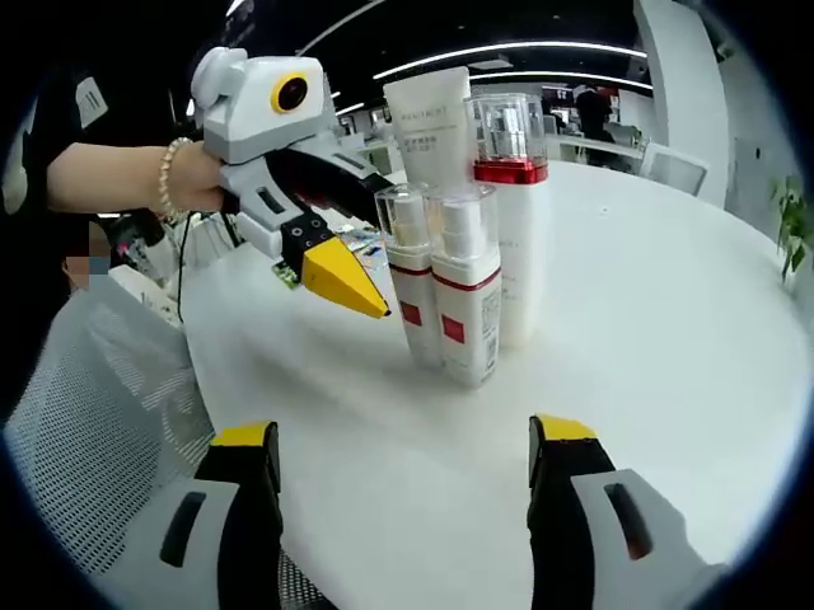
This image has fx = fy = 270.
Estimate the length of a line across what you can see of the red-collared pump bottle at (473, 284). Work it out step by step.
True span ≈ 3.2 cm
Endpoints: (435, 288), (500, 282)
Span in the image = √((500 − 435)² + (288 − 282)²) = 65 px
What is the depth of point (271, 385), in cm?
20.2
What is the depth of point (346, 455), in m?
0.146
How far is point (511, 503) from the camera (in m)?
0.103
